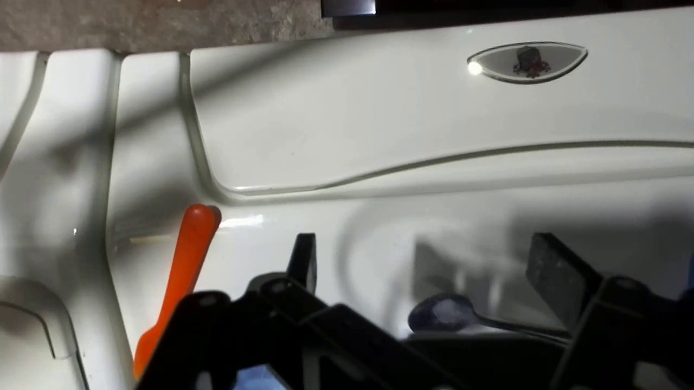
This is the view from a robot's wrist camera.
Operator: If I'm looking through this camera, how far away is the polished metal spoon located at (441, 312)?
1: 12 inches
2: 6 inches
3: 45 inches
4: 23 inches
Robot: 1
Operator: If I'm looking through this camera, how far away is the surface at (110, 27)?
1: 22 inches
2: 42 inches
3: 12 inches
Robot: 2
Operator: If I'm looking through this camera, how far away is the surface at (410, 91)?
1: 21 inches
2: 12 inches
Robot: 2
